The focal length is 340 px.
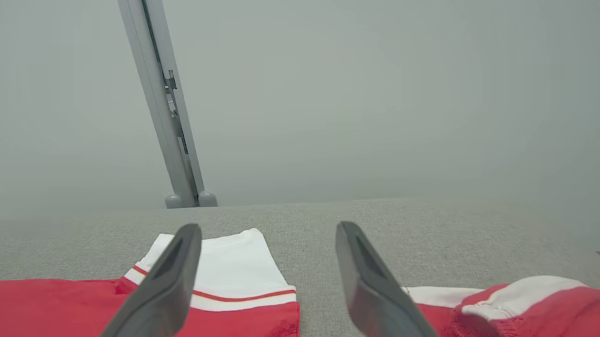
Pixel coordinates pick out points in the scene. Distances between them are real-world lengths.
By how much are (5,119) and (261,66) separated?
1.848 feet

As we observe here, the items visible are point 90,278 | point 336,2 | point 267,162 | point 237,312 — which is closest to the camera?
point 237,312

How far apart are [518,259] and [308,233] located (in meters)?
0.20

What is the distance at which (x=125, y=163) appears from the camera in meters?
0.70

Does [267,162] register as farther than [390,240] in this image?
Yes

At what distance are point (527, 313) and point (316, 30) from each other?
51.8cm

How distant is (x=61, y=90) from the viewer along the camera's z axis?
0.64 metres

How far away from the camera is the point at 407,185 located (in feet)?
2.33

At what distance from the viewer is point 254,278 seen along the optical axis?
0.953ft

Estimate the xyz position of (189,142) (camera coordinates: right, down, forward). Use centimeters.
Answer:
(-23.2, -5.5, 69.2)

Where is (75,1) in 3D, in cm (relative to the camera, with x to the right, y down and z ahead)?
(-39.4, -29.4, 57.3)

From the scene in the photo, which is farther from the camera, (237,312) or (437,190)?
(437,190)

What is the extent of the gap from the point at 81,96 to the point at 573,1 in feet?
2.81

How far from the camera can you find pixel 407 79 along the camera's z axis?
625 mm

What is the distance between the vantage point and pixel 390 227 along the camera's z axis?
0.38 meters

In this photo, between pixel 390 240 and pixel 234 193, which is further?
pixel 234 193

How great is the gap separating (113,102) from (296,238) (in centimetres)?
50.9

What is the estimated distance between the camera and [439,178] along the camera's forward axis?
701 mm

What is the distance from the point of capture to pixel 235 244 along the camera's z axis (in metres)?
0.34

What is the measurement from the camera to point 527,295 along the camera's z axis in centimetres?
22.3

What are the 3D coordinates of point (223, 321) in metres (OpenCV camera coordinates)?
(-0.060, 0.119, 0.247)

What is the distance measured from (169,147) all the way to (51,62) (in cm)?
27.0

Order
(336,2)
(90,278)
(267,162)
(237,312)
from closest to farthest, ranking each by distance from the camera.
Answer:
(237,312)
(90,278)
(336,2)
(267,162)
